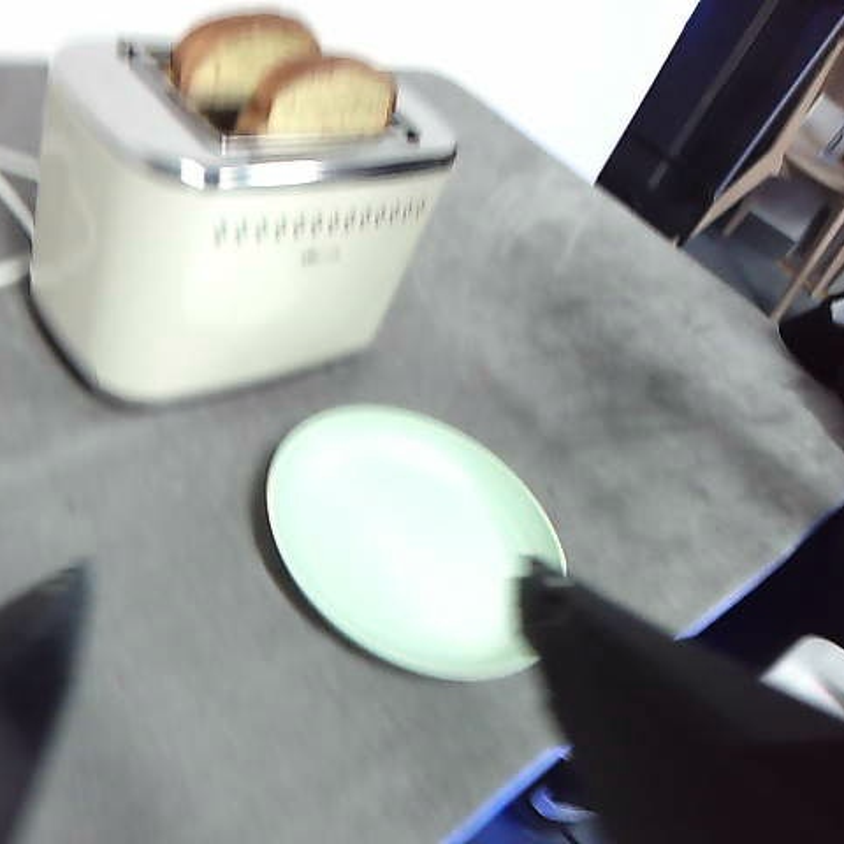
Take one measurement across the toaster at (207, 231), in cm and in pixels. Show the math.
Actual size ≈ 24.6 cm
Endpoints: (38, 205), (406, 263)
Size in pixels = √((406 − 38)² + (263 − 205)²) = 373 px
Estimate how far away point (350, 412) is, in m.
0.56
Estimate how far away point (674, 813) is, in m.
0.09
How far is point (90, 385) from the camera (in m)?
0.53
